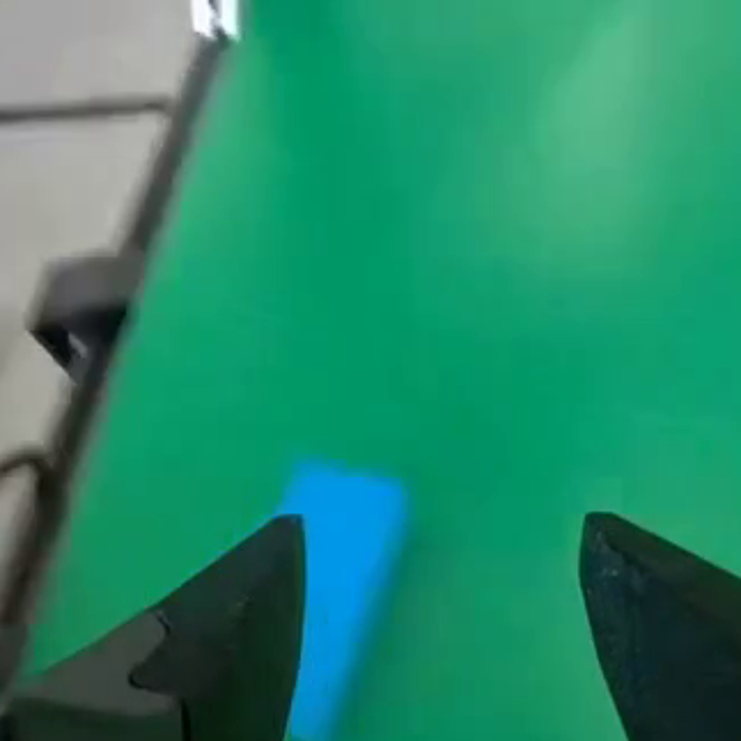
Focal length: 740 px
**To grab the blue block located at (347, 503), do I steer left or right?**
Left

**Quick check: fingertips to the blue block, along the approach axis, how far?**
Approximately 2.4in

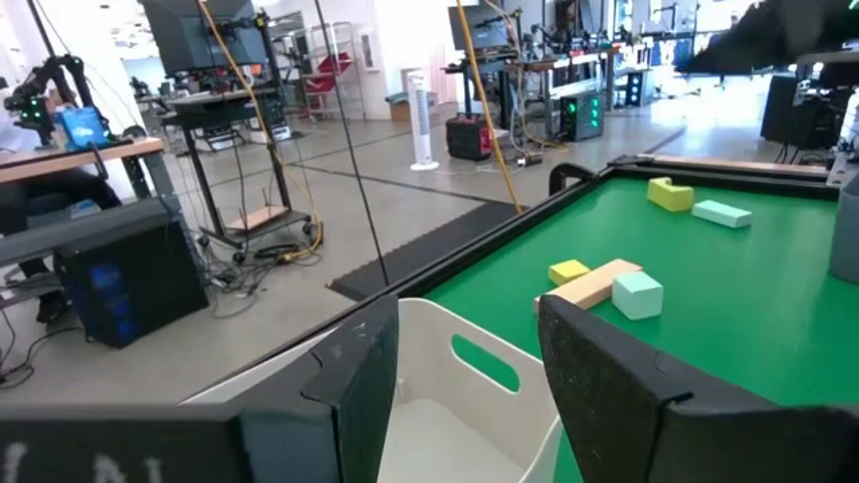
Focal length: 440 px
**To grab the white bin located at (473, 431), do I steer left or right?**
Right

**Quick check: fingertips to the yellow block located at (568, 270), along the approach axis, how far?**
Approximately 12.4in

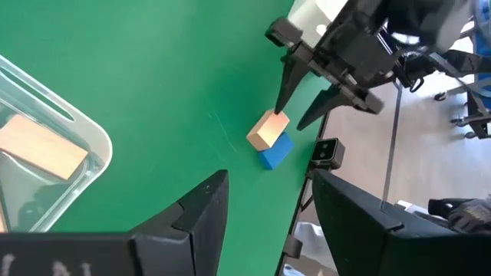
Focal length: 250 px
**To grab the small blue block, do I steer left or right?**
Right

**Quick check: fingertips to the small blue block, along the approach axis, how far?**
Approximately 9.0in

